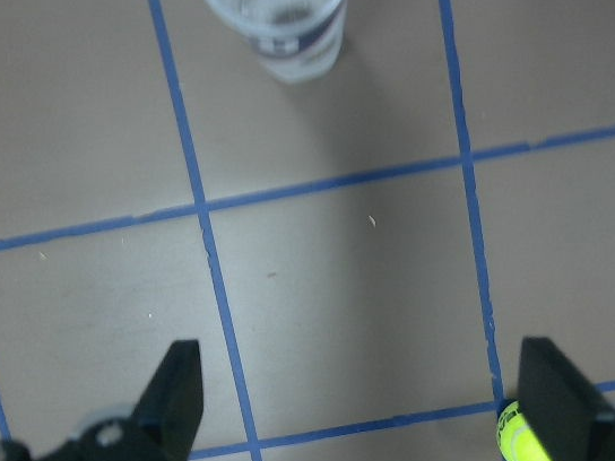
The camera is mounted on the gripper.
* **real distance pixel [110, 149] to pixel [101, 384]:** 0.224 m
* **pixel [362, 390] distance from viewpoint:** 0.501 m
* **camera depth of pixel [491, 69]:** 0.441 m
* **Euclidean pixel [362, 390]–pixel [423, 415]:** 0.063 m
* **pixel [423, 415] observed depth:** 0.503 m
* **depth at pixel [110, 149]:** 0.466 m
* **Euclidean distance pixel [491, 69] to pixel [482, 109]:** 0.033 m
